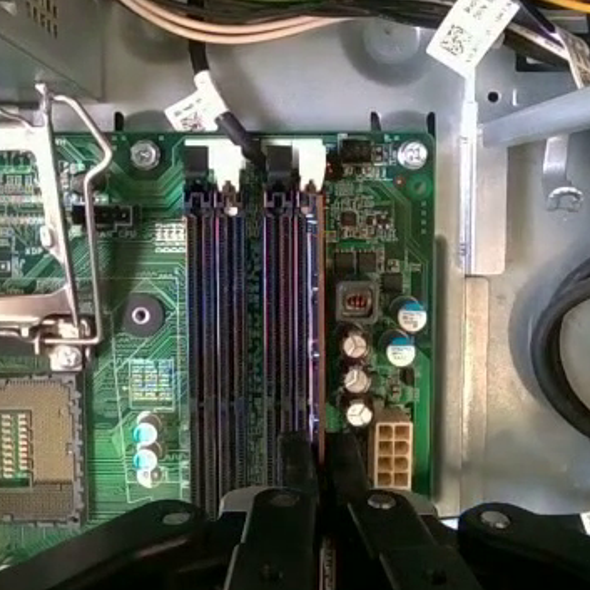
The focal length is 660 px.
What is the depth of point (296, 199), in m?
0.169
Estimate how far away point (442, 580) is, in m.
0.086
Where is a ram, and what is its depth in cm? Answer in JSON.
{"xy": [313, 326], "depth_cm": 16.9}
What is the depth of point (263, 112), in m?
0.187
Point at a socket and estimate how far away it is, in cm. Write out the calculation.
Pixel: (5, 442)
Edges: (6, 379), (8, 521)
Size in pixels = √((8 − 6)² + (521 − 379)²) = 142 px
Physical size ≈ 4.1 cm
Distance from the camera = focal length × physical size ÷ size in pixels = 660 × 4.1 ÷ 142 = 19.1 cm
